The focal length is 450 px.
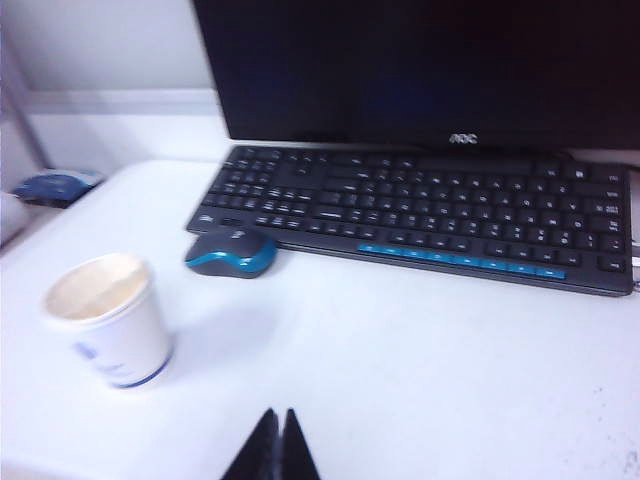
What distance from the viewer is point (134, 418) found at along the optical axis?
1.124ft

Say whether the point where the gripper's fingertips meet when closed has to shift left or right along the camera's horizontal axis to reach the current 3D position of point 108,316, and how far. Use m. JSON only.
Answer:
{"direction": "left", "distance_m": 0.134}

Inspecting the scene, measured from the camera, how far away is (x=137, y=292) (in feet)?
1.035

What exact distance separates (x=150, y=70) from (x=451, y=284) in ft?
1.722

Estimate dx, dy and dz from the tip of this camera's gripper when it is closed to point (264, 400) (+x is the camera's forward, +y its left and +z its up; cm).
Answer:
(24.5, 3.7, -8.4)

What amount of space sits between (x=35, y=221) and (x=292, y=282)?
0.512 metres

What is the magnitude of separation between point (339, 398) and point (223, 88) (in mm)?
353

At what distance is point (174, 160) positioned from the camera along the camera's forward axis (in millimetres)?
725

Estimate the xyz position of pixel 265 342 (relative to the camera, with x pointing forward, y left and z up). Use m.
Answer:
(0.386, 0.051, -0.088)

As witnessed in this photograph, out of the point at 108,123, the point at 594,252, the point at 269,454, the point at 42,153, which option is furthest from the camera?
the point at 42,153

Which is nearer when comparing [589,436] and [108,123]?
[589,436]

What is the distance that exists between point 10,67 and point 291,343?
27.18 inches

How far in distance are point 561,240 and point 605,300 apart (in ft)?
0.198

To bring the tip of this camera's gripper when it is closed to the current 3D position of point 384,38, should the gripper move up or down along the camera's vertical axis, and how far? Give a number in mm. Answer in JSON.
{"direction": "up", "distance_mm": 216}

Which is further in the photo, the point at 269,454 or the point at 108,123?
the point at 108,123

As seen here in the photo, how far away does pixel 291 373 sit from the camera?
1.172 ft

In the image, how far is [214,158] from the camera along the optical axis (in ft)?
2.294

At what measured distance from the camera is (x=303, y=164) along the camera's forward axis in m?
0.539

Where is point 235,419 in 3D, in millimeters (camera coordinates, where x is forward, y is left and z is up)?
(331, 65, -131)

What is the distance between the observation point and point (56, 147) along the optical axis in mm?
801

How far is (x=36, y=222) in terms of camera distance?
717 mm

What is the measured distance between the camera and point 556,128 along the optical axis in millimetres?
412

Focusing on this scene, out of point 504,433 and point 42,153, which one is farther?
point 42,153

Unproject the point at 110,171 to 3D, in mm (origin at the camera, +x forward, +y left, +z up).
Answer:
(795, 374, 117)

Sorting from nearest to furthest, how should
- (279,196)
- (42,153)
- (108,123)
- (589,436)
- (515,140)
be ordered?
1. (589,436)
2. (515,140)
3. (279,196)
4. (108,123)
5. (42,153)

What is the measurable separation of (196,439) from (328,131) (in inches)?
12.79

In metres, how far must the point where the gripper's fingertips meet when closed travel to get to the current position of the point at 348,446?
0.234
